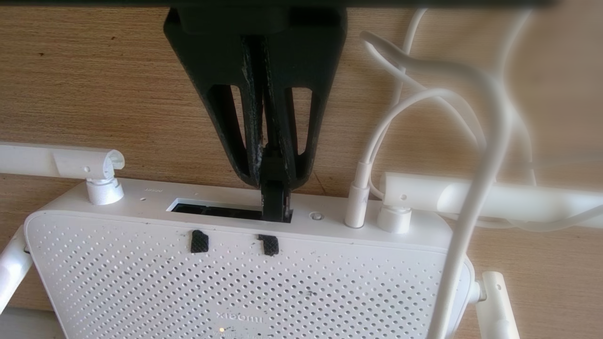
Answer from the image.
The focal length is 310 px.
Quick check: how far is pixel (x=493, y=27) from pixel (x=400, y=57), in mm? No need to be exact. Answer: 74 mm.
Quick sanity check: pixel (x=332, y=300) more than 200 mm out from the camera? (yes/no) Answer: No.
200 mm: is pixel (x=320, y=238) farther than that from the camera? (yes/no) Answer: No.
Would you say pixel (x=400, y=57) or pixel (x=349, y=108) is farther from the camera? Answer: Pixel (x=349, y=108).
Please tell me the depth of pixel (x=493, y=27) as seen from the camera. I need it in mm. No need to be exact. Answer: 122 mm.
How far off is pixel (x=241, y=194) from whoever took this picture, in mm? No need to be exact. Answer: 155 mm.
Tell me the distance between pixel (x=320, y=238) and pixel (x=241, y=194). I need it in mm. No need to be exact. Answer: 49 mm.
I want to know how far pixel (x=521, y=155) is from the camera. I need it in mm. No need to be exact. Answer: 143 mm.
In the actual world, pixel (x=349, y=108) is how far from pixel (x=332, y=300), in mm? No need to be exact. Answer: 87 mm.
